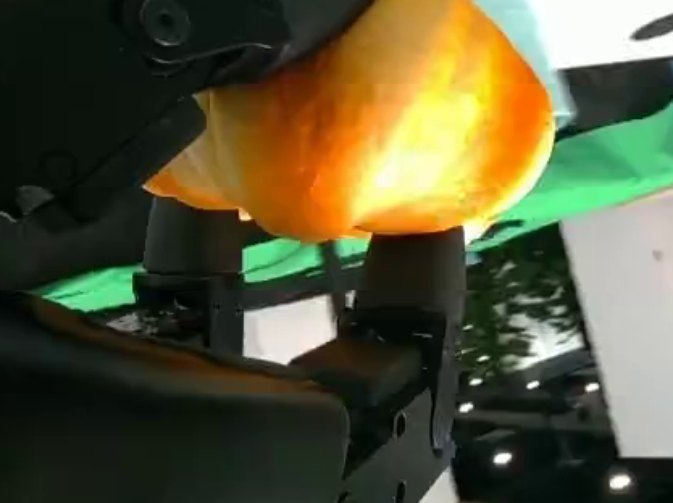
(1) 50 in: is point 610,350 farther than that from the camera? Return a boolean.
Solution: true
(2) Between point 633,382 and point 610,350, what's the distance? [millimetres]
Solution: About 138 mm, straight-line.
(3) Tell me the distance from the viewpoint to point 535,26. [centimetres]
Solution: About 38.7 cm.
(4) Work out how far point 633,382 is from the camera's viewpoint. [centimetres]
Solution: The camera is 228.9 cm from point 633,382.
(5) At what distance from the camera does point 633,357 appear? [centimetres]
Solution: The depth is 226.8 cm.
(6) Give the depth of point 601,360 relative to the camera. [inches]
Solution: Maybe 94.1 in.
